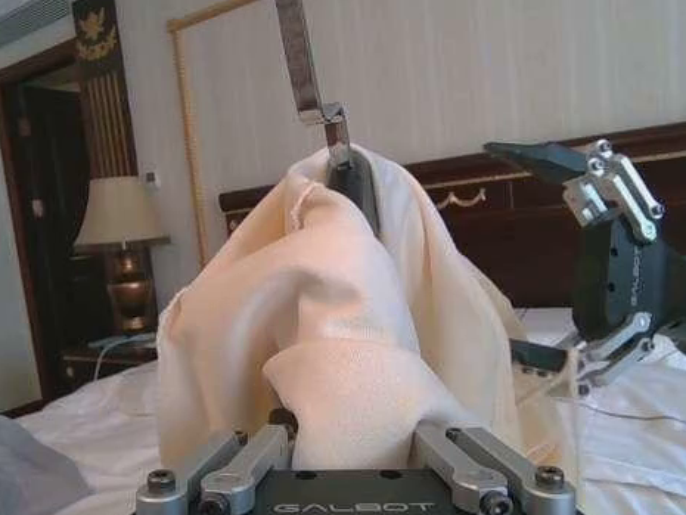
[request] How far away does the surface at (236, 11) sit from the point where this was shot? Answer in centimeters. Round it. Answer in JSON.
[reply] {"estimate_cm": 246}
[request] What's the distance from my viewpoint to the surface at (132, 108)? Answer in centimeters. Round it. Answer in JSON.
[reply] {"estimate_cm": 283}
[request] what depth is the surface at (456, 83) at
Answer in centimeters. Round it. Answer in JSON.
[reply] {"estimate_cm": 207}
[request] Kindly provide the distance between the surface at (646, 291) and the surface at (70, 402). Answer in centimeters. Round it. Answer in JSON.
[reply] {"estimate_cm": 165}
